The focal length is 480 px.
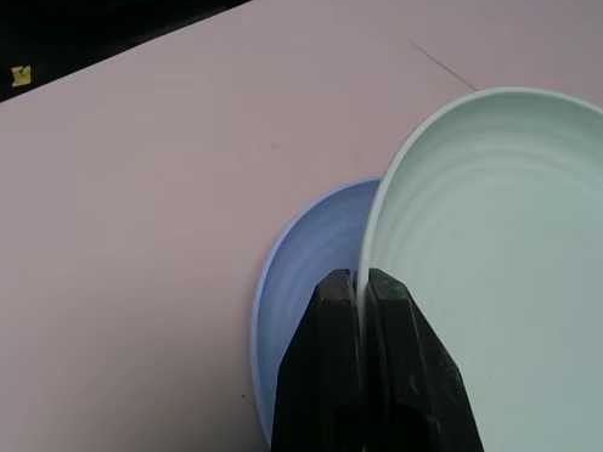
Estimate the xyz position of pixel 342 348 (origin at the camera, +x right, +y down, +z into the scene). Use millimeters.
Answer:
(8, 22, 86)

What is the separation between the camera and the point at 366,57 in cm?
35.6

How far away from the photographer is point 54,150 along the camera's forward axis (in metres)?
0.223

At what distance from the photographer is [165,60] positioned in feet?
0.936

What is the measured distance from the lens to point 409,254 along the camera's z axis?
0.142 meters

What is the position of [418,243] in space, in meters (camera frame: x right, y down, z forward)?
(0.036, 0.005, 0.145)

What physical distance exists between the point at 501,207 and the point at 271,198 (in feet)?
0.391

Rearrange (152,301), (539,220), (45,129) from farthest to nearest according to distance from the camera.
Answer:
1. (45,129)
2. (152,301)
3. (539,220)

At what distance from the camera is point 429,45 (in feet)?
1.306

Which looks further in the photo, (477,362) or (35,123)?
(35,123)

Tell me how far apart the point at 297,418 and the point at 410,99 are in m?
0.305

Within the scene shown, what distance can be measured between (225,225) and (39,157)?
0.090m

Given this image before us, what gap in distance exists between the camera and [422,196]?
14.8 centimetres

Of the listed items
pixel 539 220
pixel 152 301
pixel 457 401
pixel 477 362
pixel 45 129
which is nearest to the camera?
pixel 457 401

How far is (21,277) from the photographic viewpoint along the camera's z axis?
0.183 m

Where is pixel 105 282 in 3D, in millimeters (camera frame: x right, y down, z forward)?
(-80, 23, 193)

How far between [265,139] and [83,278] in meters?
0.126

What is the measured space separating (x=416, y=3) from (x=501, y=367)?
0.393 meters

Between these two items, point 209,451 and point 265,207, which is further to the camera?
point 265,207

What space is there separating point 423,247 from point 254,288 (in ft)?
0.299

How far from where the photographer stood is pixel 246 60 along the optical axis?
1.009ft

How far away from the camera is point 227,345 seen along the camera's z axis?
0.192 meters

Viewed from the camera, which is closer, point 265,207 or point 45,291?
point 45,291
